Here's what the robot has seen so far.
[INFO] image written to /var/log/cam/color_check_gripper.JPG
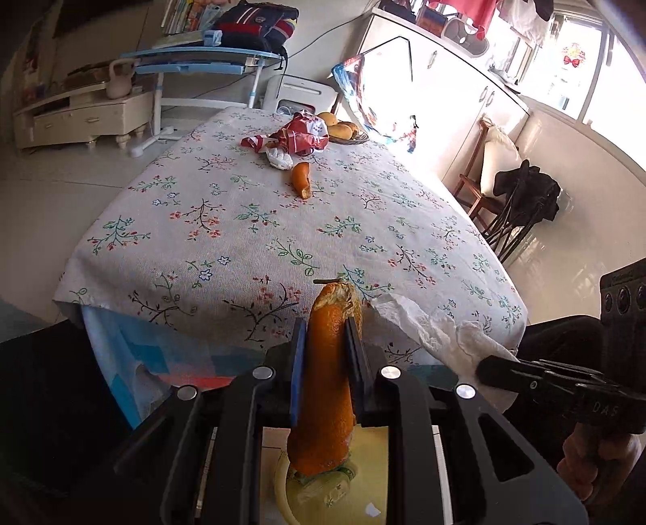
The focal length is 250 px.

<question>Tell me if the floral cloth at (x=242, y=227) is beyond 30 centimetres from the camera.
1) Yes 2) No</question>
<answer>2</answer>
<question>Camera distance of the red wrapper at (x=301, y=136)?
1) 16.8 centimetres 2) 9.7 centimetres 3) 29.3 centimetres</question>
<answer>3</answer>
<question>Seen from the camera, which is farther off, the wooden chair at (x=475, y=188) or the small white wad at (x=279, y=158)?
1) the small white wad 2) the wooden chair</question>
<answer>2</answer>
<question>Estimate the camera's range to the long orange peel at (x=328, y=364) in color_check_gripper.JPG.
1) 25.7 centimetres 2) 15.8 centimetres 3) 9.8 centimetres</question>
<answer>3</answer>
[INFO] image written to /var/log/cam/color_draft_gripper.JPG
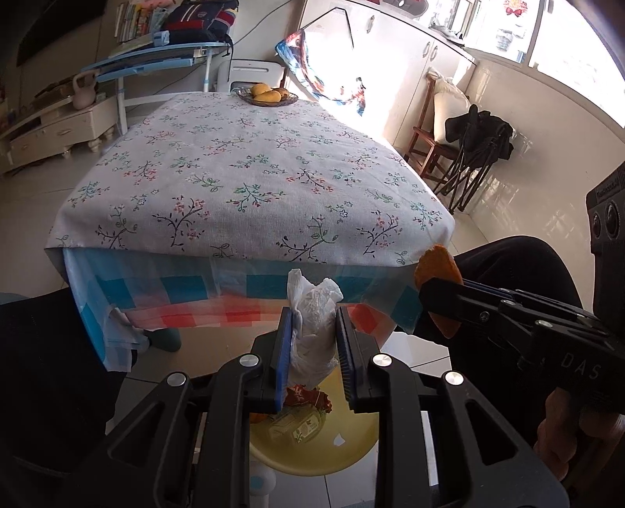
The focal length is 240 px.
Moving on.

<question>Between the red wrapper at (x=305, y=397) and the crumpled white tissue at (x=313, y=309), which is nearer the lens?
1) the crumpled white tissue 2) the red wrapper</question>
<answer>1</answer>
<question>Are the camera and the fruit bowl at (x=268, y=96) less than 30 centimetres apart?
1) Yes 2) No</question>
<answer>2</answer>
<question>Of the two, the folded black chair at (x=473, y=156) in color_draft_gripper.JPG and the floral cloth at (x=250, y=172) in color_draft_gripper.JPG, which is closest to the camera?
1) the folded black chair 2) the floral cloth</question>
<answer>2</answer>
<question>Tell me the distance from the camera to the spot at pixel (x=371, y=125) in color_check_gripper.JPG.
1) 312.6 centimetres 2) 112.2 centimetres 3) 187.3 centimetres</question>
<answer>2</answer>
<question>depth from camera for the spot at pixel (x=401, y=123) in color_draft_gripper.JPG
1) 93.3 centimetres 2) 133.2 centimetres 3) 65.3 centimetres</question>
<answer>2</answer>
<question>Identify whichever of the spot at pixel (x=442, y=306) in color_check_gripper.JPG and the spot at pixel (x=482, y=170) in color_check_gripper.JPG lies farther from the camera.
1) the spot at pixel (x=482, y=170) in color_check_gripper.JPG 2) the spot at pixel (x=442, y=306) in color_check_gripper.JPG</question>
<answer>1</answer>
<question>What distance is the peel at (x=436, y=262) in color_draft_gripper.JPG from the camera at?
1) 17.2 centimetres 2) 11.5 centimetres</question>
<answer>2</answer>
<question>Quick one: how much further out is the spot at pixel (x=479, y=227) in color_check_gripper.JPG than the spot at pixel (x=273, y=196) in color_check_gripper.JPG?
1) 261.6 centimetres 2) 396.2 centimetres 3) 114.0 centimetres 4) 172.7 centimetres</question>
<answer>3</answer>
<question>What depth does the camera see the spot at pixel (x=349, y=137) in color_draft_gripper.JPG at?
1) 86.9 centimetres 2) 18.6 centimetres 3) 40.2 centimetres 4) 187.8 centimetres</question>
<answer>3</answer>
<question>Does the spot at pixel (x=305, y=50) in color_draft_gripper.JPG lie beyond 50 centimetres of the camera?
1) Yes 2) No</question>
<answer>1</answer>
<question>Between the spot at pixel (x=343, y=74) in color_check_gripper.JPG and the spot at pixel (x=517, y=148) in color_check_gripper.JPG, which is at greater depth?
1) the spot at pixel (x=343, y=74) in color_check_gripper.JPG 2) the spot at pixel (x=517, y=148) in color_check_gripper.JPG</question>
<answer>2</answer>
